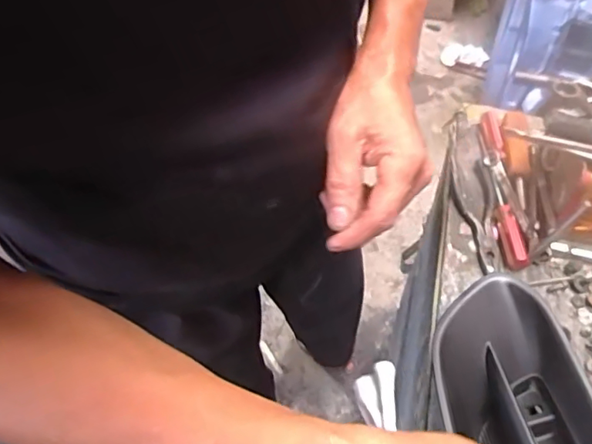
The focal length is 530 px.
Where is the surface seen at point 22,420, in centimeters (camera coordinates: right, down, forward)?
(-12.8, 9.6, 26.0)

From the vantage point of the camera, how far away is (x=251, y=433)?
0.247 meters

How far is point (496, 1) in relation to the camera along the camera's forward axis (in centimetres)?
193.9

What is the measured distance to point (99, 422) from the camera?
0.861 ft

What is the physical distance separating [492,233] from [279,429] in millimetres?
413

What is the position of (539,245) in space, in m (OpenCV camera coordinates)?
(0.268, 0.026, 0.549)

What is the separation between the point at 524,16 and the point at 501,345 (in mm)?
1275

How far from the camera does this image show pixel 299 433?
244 mm

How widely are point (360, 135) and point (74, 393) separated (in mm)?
232

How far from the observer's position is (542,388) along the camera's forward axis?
0.437 m

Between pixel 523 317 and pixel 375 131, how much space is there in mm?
218

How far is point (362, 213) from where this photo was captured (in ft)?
1.186

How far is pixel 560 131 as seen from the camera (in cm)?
51.4

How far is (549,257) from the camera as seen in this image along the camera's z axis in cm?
55.2

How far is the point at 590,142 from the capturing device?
508 mm

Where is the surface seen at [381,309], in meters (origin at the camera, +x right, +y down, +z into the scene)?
(0.233, 0.233, 1.351)
